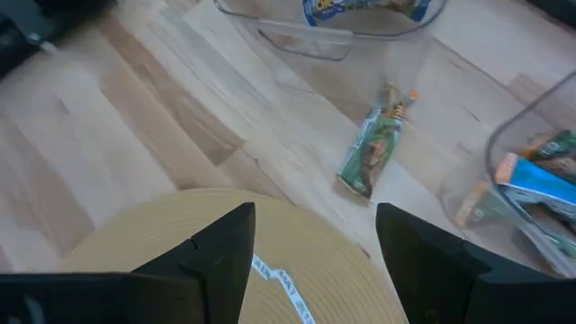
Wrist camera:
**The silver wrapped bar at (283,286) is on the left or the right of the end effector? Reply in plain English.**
Confirmed: left.

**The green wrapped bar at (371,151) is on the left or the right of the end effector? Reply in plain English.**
Confirmed: right.

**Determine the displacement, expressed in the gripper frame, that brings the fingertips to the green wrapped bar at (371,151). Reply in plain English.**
Move 6.4 cm to the right, 2.8 cm down and 16.1 cm forward.

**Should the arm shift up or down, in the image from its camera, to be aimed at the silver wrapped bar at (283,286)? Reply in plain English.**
Move down in the image.

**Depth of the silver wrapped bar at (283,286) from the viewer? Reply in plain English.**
25.7 cm, roughly.

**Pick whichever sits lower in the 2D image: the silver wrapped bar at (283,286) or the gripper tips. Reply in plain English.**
In the 2D image, the silver wrapped bar at (283,286) appears lower than the gripper tips.

